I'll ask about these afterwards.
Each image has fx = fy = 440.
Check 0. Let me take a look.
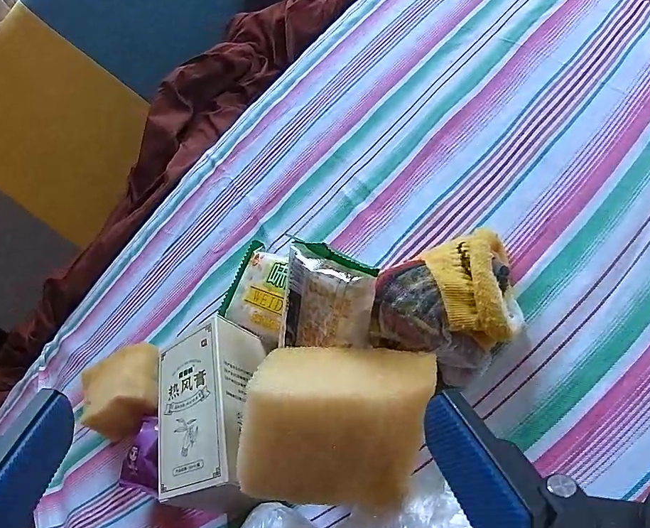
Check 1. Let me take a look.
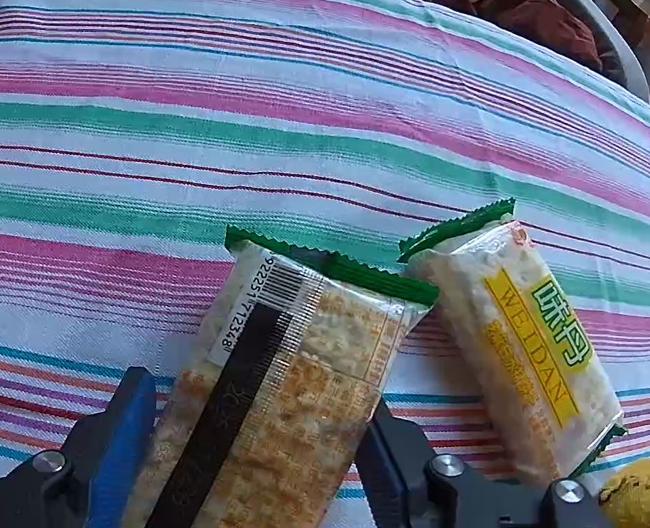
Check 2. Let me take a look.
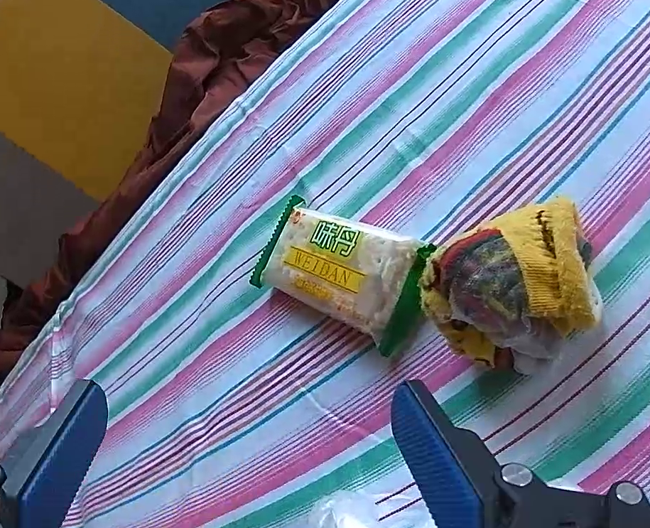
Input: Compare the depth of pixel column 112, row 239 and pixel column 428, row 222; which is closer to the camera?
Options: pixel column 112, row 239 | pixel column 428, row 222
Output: pixel column 428, row 222
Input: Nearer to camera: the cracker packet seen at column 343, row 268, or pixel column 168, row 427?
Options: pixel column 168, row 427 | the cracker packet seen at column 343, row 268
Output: the cracker packet seen at column 343, row 268
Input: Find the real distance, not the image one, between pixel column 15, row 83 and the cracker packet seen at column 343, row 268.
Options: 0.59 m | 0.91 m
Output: 0.91 m
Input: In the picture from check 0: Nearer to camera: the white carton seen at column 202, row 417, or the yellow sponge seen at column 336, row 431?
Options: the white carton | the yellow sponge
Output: the yellow sponge
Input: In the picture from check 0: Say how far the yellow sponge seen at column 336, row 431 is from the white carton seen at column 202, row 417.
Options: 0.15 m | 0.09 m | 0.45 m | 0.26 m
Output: 0.09 m
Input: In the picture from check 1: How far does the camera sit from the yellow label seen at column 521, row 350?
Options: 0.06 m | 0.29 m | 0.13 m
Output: 0.13 m
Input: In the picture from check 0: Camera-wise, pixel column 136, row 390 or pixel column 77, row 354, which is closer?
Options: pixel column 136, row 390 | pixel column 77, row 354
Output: pixel column 136, row 390
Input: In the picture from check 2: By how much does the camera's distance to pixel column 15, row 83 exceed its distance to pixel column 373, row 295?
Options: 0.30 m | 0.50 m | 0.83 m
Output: 0.50 m
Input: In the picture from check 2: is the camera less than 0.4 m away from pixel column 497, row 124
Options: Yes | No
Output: Yes
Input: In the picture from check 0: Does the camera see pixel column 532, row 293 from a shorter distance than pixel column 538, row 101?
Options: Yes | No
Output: Yes
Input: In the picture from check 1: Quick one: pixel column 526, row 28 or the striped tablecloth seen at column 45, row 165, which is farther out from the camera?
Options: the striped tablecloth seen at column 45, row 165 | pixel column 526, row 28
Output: pixel column 526, row 28
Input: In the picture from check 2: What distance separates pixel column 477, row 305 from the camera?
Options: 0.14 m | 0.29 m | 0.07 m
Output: 0.14 m
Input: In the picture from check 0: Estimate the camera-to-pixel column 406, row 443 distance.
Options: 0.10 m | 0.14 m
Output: 0.14 m
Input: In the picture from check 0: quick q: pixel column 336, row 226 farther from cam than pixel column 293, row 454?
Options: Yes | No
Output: Yes
